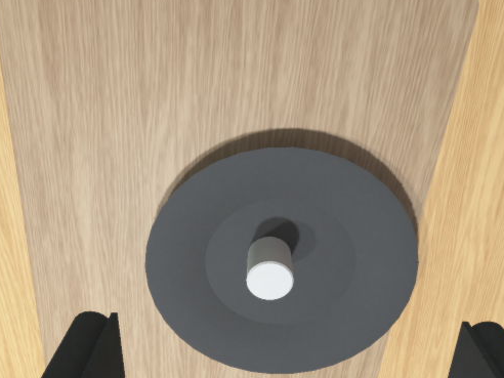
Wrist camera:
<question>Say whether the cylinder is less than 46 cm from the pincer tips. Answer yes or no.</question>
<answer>Yes</answer>
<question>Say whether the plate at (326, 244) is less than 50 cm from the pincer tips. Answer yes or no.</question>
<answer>Yes</answer>
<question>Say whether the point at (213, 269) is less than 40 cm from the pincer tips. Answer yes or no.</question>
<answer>Yes</answer>
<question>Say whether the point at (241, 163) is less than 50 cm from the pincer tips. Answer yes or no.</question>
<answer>Yes</answer>
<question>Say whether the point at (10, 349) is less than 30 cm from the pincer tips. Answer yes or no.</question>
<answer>No</answer>
